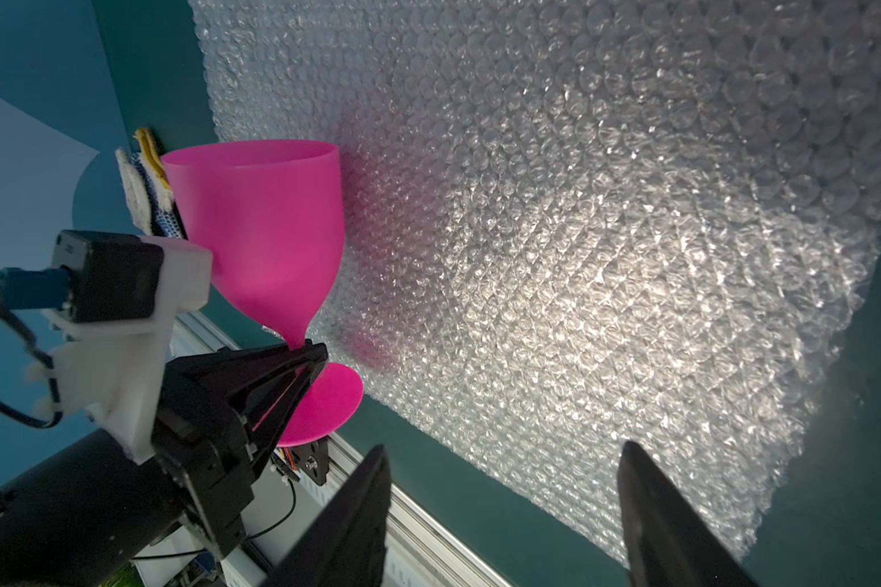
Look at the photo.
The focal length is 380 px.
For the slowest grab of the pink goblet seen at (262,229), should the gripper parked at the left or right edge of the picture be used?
right
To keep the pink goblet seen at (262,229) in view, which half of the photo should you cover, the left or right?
right
